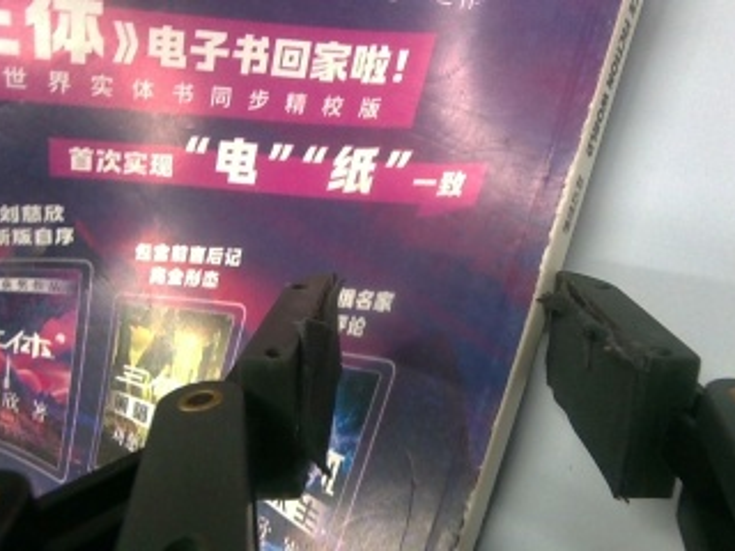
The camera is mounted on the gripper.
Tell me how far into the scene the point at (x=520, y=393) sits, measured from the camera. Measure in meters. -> 0.093m.
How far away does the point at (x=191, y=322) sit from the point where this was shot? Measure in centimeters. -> 12.6cm.
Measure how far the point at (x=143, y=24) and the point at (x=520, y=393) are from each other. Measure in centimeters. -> 12.3cm.
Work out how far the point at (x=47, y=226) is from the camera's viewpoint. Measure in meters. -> 0.129m.
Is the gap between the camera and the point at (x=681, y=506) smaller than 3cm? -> Nope.
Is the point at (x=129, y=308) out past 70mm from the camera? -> Yep.
